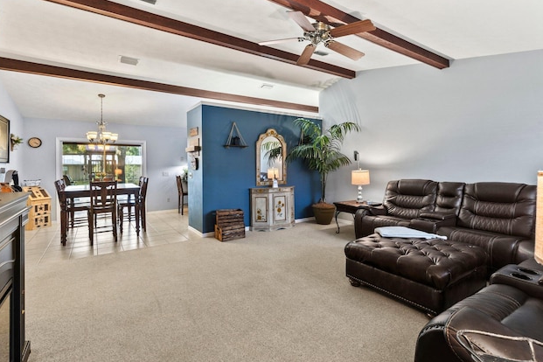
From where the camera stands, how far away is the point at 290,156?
5799 mm

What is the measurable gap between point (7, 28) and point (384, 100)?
5.56 m

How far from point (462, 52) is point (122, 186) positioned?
5986 mm

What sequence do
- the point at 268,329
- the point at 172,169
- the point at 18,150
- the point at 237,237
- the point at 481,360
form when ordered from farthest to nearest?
the point at 172,169 > the point at 18,150 > the point at 237,237 > the point at 268,329 > the point at 481,360

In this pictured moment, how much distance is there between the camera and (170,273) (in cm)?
323

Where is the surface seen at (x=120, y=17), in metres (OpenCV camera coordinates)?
(-1.60, -1.73, 2.99)

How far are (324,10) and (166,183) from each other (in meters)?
6.31

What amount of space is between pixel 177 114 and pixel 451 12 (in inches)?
235

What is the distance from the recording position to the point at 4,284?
1.40 metres

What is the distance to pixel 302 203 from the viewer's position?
608cm

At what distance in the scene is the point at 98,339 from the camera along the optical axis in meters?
1.99

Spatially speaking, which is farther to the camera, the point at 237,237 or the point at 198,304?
the point at 237,237

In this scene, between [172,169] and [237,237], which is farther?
[172,169]

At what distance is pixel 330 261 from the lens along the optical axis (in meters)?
3.57

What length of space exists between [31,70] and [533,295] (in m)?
6.34

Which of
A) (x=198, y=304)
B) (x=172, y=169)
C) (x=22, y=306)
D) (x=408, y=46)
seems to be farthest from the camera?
(x=172, y=169)

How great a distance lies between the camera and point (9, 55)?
4204 millimetres

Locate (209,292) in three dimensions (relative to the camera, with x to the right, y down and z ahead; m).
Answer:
(-0.59, 1.06, 2.73)

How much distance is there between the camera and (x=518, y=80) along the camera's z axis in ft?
12.2

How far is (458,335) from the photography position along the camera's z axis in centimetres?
95

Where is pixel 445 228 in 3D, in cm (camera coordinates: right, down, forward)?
(208, 57, 344)

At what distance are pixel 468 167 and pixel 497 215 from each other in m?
1.02

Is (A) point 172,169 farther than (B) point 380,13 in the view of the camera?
Yes
